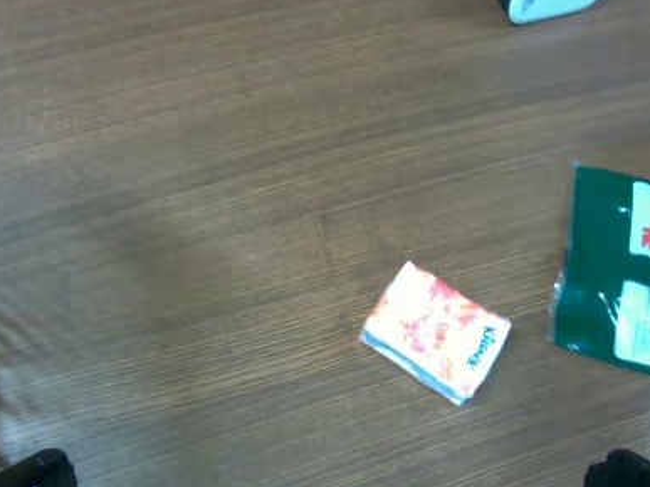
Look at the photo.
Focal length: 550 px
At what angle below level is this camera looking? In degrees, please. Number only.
65
